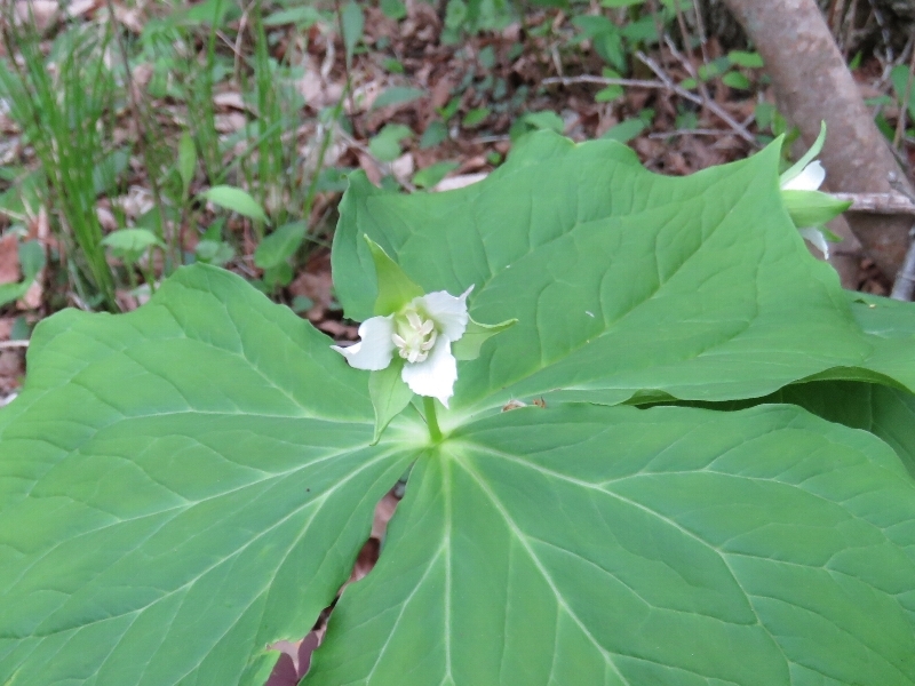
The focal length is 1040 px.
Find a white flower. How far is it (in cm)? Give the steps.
Position in the image: (415, 343)
Edges: (348, 361), (466, 328)
Size in pixels = √((466 − 348)² + (361 − 328)²) = 123 px
Physical size ≈ 3.7 cm
Depth = focal length × physical size / size in pixels = 1040 × 3.7 / 123 = 31.3 cm
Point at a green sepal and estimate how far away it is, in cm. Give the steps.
Position in the image: (391, 282)
Edges: (364, 234), (400, 309)
Size in pixels = √((400 − 364)² + (309 − 234)²) = 83 px
Physical size ≈ 2.5 cm
Depth = focal length × physical size / size in pixels = 1040 × 2.5 / 83 = 31.3 cm
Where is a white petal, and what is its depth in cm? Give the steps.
Position in the image: (434, 373)
Edges: (420, 395), (450, 342)
Size in pixels = √((450 − 420)² + (395 − 342)²) = 61 px
Physical size ≈ 1.9 cm
Depth = focal length × physical size / size in pixels = 1040 × 1.9 / 61 = 32.4 cm
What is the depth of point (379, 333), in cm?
31.5
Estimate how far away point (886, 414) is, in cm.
37.4
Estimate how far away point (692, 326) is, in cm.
36.8
